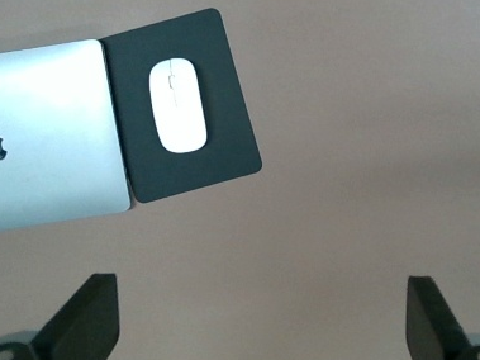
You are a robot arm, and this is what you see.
(1) If columns are counted from the image's left edge, is the silver laptop's column number minus the white mouse's positive or negative?
Solution: negative
(2) Would turning the camera right swing it toward or away from the silver laptop?
Solution: away from
(3) Scanning the photo from top to bottom, do you reach the silver laptop before the white mouse?
Solution: no
